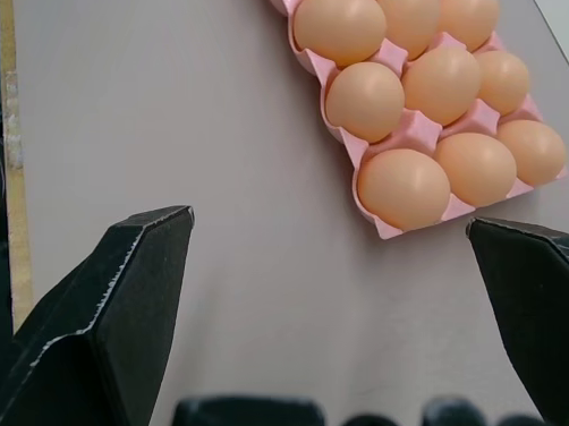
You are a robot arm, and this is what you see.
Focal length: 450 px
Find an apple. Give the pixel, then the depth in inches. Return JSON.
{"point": null, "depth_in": null}
How far does the camera sit from the spot at (107,243) in inches? Return JSON.
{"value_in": 2.8}
